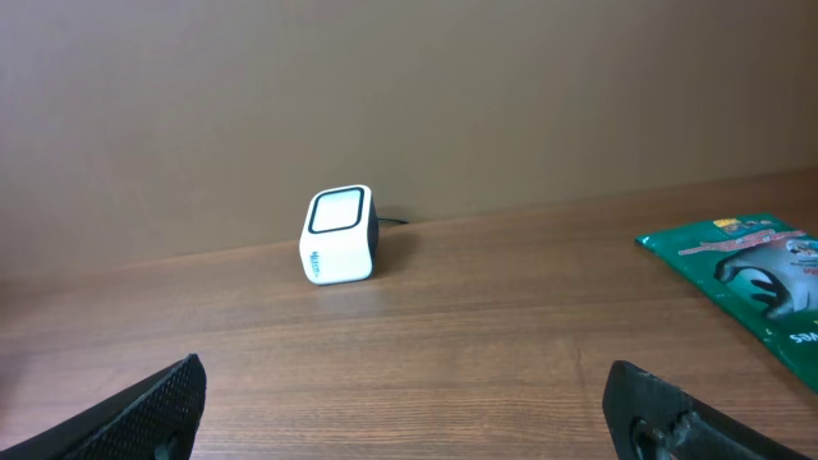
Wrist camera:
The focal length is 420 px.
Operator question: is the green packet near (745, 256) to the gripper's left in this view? Nope
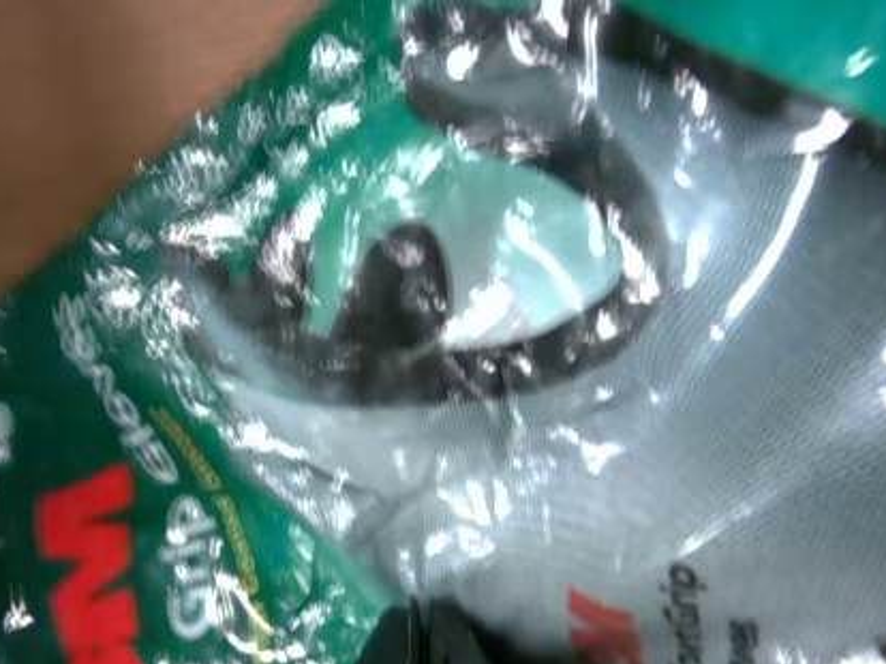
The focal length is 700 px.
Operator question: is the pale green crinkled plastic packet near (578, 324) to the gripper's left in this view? Nope
